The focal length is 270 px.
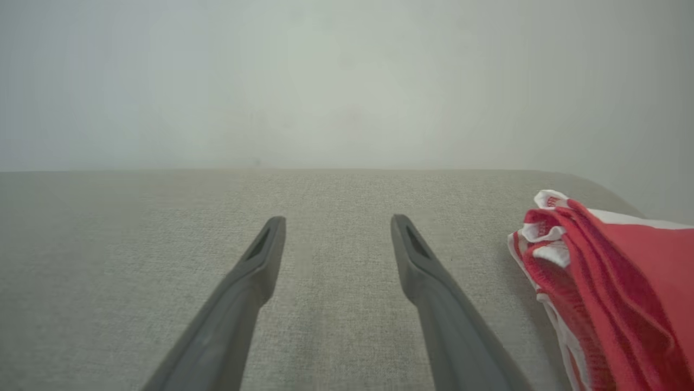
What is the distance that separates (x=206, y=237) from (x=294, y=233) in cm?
7.0

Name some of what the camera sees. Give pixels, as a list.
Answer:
- garment [623, 293]

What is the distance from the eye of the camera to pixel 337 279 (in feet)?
0.63

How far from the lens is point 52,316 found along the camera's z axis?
15.2 cm

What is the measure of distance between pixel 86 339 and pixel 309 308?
0.13m

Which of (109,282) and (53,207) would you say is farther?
(53,207)

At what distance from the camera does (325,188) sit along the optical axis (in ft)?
0.93

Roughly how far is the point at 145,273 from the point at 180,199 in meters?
0.09

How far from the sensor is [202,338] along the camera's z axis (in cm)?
5.9

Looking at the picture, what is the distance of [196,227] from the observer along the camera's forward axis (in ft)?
0.72

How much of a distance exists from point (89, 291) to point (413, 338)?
212 mm

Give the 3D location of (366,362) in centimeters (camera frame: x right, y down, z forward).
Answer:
(1.2, 9.5, 15.1)

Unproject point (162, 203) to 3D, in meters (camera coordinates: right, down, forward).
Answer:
(-0.168, 0.007, 0.241)

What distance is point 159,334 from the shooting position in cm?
15.2

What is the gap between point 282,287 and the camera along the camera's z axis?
18.3cm

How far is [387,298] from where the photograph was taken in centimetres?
18.3

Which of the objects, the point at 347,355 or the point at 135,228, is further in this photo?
the point at 135,228

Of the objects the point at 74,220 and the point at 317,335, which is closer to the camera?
the point at 317,335
